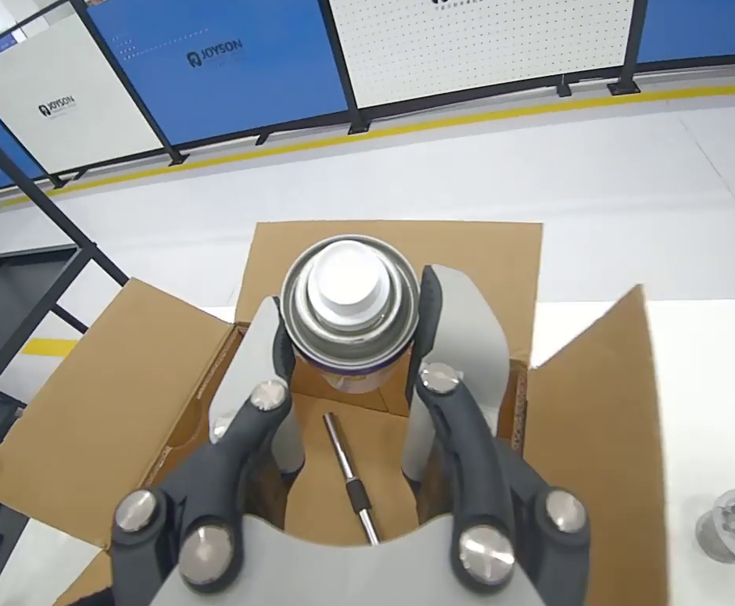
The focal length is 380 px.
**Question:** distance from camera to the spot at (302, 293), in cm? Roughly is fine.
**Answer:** Depth: 11 centimetres.

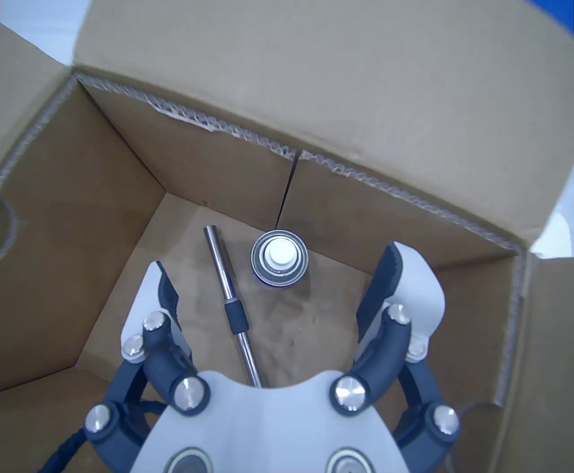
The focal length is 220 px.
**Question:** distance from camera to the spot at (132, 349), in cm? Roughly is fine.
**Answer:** Depth: 8 centimetres.

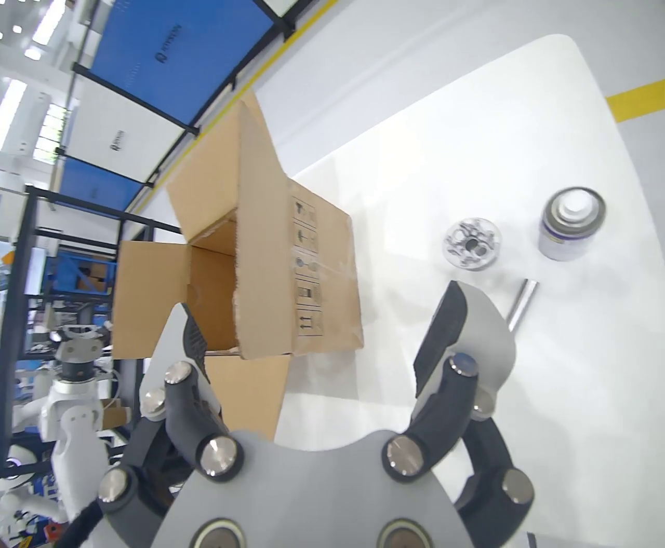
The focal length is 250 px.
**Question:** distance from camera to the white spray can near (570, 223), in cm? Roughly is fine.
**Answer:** Depth: 19 centimetres.

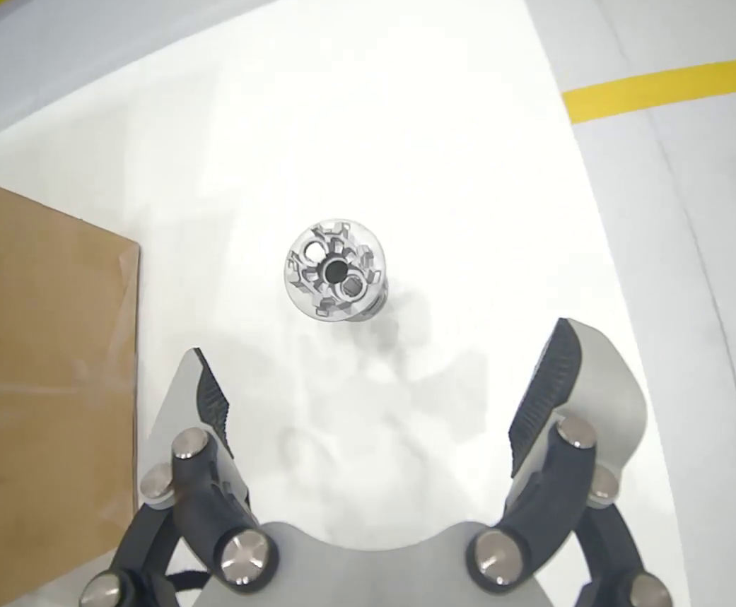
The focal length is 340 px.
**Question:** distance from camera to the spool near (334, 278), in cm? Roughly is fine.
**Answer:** Depth: 19 centimetres.

